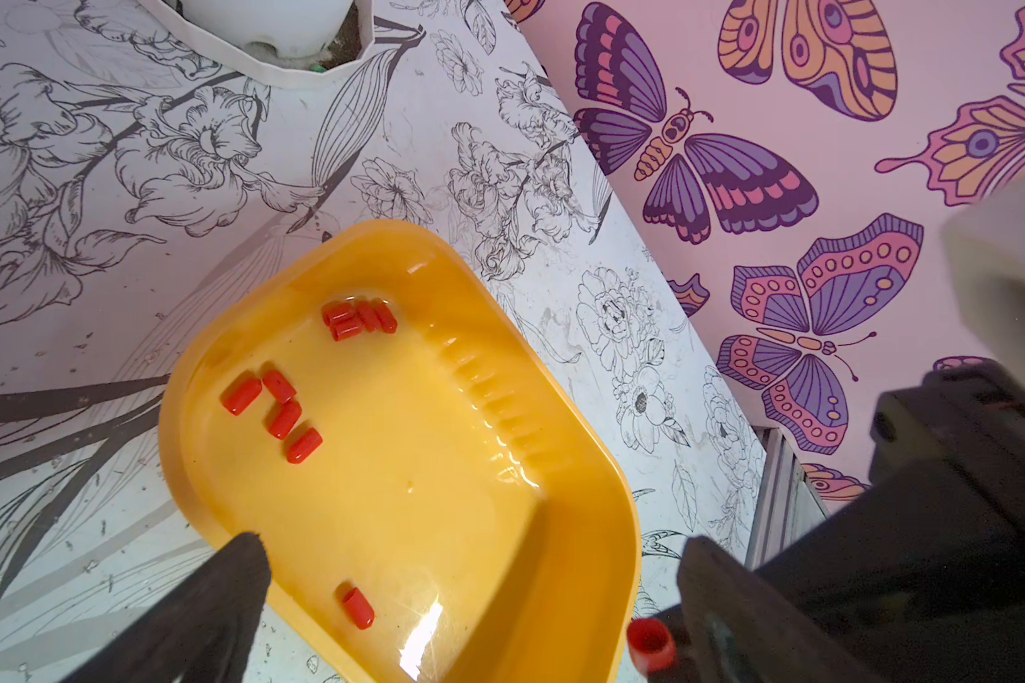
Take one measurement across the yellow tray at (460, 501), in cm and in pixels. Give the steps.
True span: about 17.3 cm
Edge pixels: (278, 612), (564, 393)
Apparent span = sqrt((564 - 278)^2 + (612 - 393)^2) = 360 px
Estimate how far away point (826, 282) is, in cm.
48.0
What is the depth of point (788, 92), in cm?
42.7
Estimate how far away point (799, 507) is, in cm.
54.8
